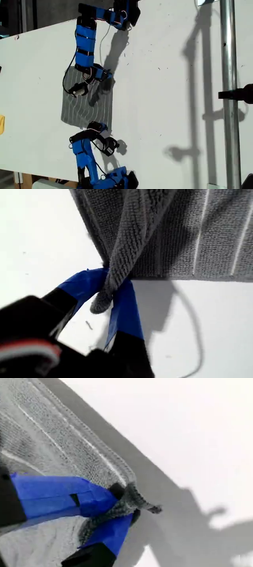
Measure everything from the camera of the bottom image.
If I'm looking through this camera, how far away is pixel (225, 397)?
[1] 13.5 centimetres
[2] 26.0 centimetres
1
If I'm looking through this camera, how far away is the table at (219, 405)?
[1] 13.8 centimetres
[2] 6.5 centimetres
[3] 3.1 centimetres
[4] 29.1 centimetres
1
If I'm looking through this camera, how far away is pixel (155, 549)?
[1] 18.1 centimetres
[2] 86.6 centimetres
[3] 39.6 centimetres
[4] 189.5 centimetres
1
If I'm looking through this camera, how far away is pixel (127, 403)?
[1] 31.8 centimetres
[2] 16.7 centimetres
2
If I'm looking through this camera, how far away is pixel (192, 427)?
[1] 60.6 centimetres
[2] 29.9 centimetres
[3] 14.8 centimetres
3
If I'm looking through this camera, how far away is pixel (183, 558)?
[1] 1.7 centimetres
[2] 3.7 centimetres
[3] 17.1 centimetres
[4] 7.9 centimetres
3
